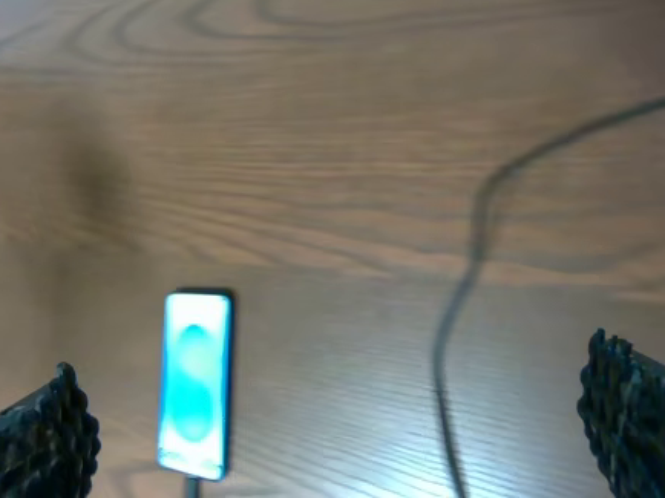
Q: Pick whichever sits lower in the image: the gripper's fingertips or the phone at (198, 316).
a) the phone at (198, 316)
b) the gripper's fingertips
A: b) the gripper's fingertips
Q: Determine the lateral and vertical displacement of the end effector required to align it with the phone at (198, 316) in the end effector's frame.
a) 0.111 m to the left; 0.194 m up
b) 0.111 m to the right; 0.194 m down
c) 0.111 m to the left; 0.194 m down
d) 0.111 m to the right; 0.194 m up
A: c) 0.111 m to the left; 0.194 m down
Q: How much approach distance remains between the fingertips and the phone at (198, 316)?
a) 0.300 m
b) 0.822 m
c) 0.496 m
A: a) 0.300 m
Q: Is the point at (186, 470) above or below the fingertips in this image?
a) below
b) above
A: a) below
